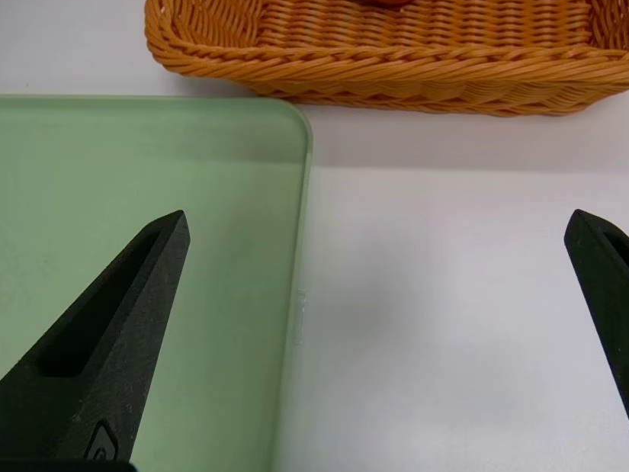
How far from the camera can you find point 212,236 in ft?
1.045

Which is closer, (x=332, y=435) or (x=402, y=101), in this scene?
(x=332, y=435)

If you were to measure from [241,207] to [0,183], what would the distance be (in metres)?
0.176

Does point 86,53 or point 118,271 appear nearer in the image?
point 118,271

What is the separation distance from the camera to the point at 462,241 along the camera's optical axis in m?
0.298

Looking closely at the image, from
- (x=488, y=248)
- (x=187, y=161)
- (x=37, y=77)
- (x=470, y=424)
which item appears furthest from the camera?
(x=37, y=77)

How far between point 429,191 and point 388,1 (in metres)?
0.134

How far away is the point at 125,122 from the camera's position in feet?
1.176

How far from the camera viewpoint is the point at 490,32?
328 millimetres

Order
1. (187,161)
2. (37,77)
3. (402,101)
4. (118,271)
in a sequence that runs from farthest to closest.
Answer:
(37,77), (187,161), (402,101), (118,271)

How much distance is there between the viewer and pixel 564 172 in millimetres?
305

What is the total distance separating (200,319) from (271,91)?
15.2 centimetres

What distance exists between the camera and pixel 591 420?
10.01 inches

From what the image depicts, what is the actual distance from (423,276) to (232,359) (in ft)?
0.403

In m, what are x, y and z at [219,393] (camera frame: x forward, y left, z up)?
(0.284, 0.054, -0.090)

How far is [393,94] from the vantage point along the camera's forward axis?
0.305 m

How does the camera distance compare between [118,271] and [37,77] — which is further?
[37,77]

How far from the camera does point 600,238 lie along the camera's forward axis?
102 mm

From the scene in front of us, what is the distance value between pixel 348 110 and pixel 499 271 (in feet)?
0.480

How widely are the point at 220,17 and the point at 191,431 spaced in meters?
0.254

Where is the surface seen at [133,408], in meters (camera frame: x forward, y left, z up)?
(0.088, 0.032, -0.030)

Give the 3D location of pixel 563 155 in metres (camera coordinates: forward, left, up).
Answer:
(0.309, -0.158, 0.051)

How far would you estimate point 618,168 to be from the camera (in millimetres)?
301
